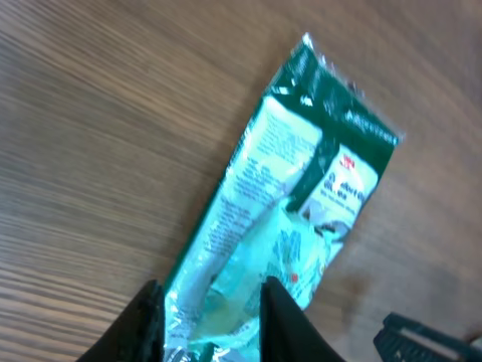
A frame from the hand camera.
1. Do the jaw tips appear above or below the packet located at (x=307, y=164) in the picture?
below
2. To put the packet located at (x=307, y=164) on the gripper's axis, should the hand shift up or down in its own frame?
down
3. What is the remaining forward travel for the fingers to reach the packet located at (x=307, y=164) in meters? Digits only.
0.150
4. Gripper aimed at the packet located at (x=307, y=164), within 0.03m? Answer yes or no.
no
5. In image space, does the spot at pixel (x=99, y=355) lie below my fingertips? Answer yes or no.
yes
